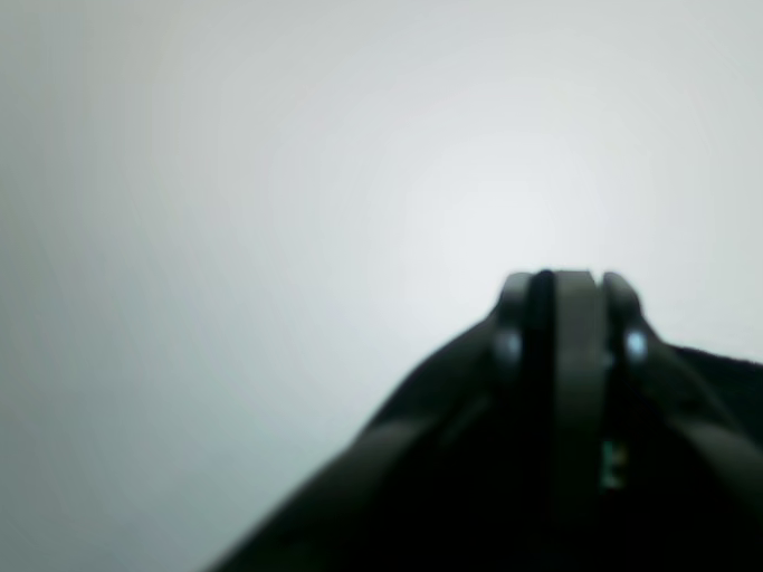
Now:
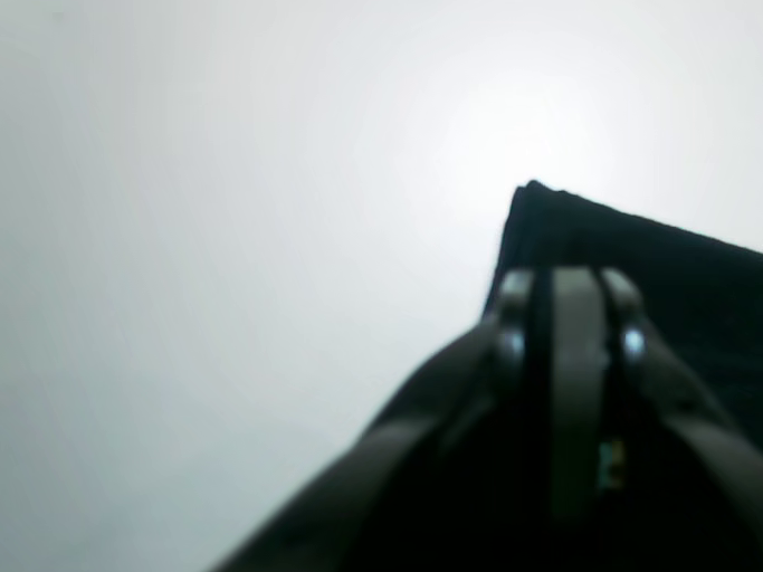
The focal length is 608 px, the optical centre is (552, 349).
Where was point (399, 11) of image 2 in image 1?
[335, 303]
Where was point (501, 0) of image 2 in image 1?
[447, 277]
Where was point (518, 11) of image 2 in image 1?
[468, 288]
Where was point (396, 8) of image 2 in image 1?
[331, 300]
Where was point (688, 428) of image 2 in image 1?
on the gripper
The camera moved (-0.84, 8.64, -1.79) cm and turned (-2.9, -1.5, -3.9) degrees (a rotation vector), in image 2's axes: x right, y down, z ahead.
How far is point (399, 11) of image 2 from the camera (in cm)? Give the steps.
Match in image 1: (335, 303)
Lens distortion: small
With the camera's turn undone = (335, 303) rotated by (2.9, 1.5, 3.9) degrees = (356, 258)
Disparity in y = 258 − 11 = 247 px
Pixels from centre = 258 − 349 = -91 px
Depth = (focal length × move down − pixels from centre × move ahead) / disparity = (608 × 8.64 − (-91) × (-1.79)) / 247 = (5253.12 − 162.89) / 247 = 5090.23 / 247 = 20.6 cm
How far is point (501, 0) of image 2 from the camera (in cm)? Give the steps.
Match in image 1: (447, 277)
Lens distortion: small
With the camera's turn undone = (447, 277) rotated by (2.9, 1.5, 3.9) degrees = (469, 239)
Disparity in y = 239 − 0 = 239 px
Pixels from centre = 239 − 349 = -110 px
Depth = (focal length × move down − pixels from centre × move ahead) / disparity = (608 × 8.64 − (-110) × (-1.79)) / 239 = (5253.12 − 196.9) / 239 = 5056.22 / 239 = 21.2 cm
